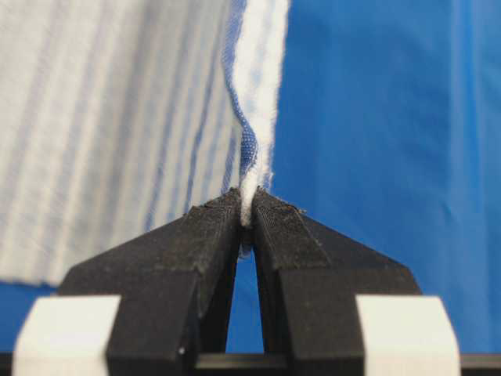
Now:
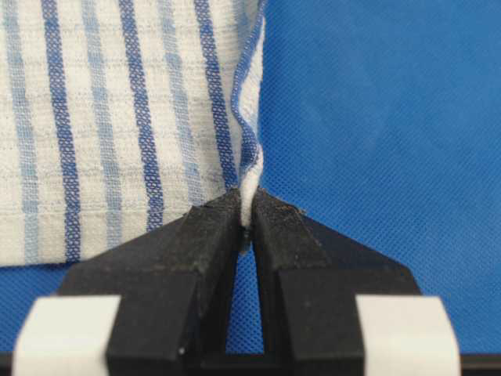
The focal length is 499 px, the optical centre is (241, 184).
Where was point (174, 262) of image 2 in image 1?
on the gripper
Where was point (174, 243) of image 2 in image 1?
on the gripper
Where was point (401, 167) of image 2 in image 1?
out of view
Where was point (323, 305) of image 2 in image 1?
on the gripper
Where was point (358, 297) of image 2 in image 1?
on the gripper
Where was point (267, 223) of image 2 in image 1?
on the gripper
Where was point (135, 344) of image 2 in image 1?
on the gripper
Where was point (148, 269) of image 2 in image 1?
on the gripper
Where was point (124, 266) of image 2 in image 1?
on the gripper
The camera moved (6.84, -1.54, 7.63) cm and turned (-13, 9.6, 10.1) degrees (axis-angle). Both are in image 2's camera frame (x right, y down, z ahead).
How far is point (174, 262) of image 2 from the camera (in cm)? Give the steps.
Match in image 1: it moves with the camera, so can't triangulate
Depth by eye ≈ 9.5 cm
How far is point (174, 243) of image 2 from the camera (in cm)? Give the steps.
Match in image 1: it moves with the camera, so can't triangulate
Depth by eye ≈ 10.7 cm
